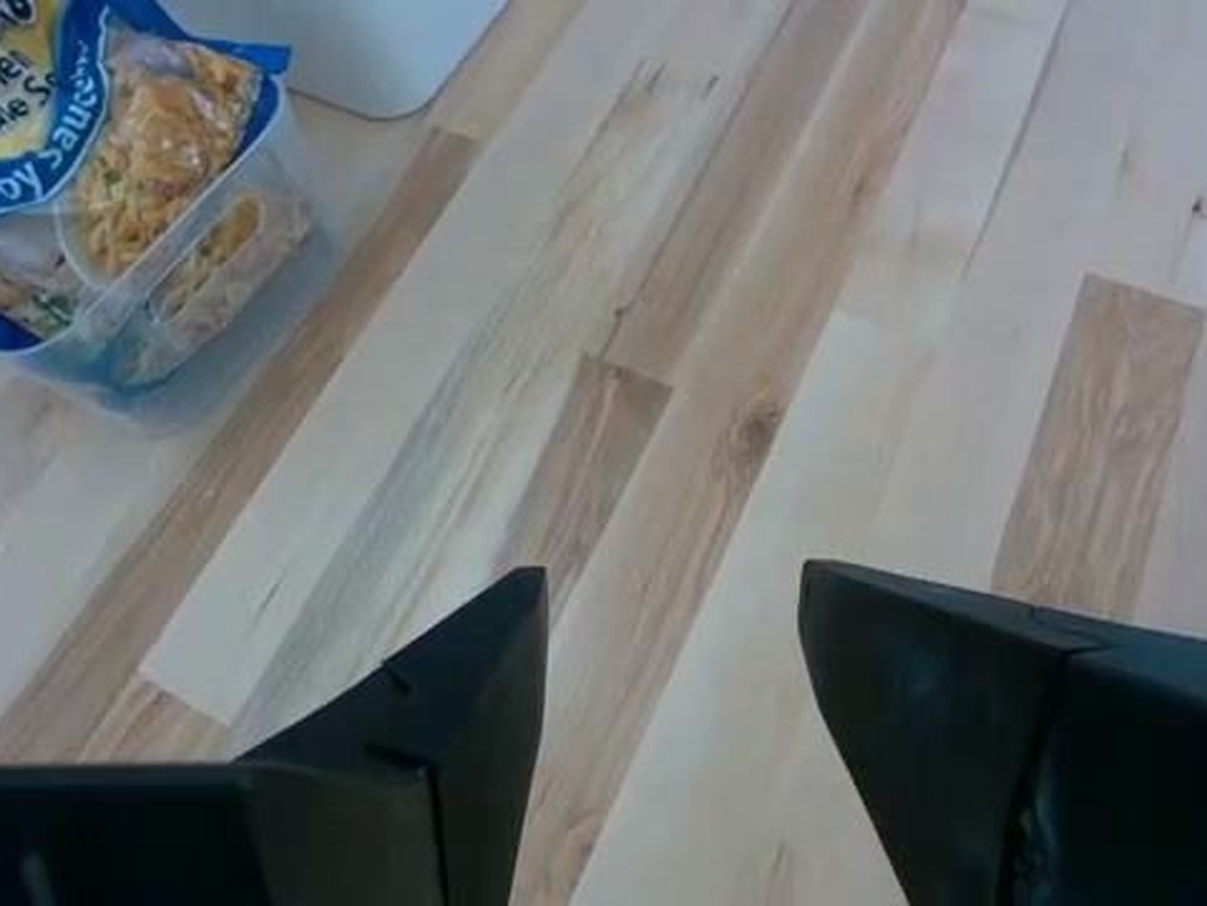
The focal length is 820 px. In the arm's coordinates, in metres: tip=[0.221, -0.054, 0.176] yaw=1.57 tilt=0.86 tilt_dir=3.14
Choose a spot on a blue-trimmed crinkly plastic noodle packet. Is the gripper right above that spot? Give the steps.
Blue-trimmed crinkly plastic noodle packet: pixel (38, 187)
Spot straight below the gripper: (624, 785)
Error right in the picture ≈ -0.176 m
Error up in the picture ≈ 0.151 m
Picture right, in the arm's axes = (cos(yaw), sin(yaw)) = (cos(1.57), sin(1.57)) = (0.001, 1.000)
Picture up, in the arm's axes = (-sin(yaw), cos(yaw)) = (-1.000, 0.001)
Move = error right * picture right + error up * picture up = -0.176 * (0.001, 1.000) + 0.151 * (-1.000, 0.001) = (-0.151, -0.176) m
New position = tip + move = (0.221, -0.054) + (-0.151, -0.176) = (0.070, -0.230) m
Distance to move = sqrt((-0.151)^2 + (-0.176)^2) = 0.232 m
Lined up (within 0.02 m)? 0.232 >= 0.02, so no
